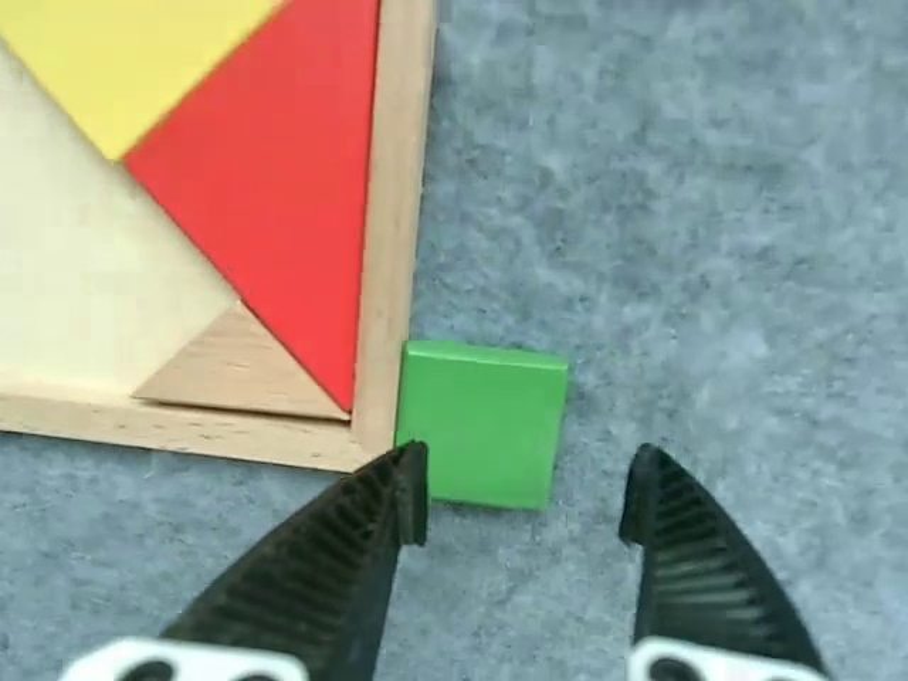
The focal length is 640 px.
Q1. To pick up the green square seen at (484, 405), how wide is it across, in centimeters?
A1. Best guess: 3.4 cm.

